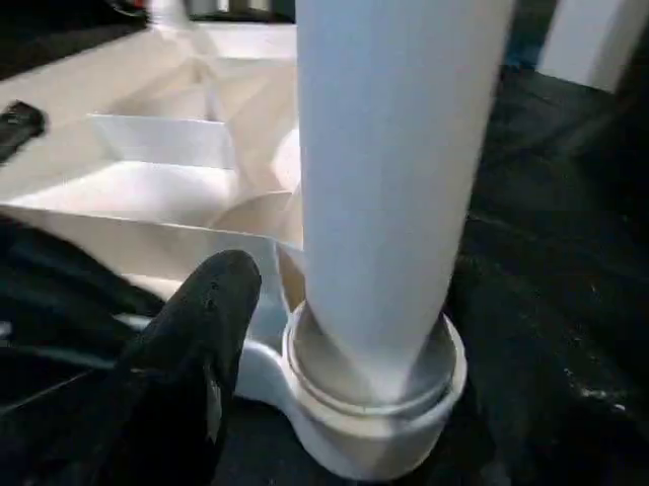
By my estimate, the surface at (539, 275) is 21.1 cm from the camera.
The depth at the surface at (603, 340) is 17.6 cm.
In camera coordinates, the surface at (520, 269) has a depth of 21.6 cm.
The 3D distance between the surface at (539, 275) and the surface at (603, 340) comes to 4.5 cm.
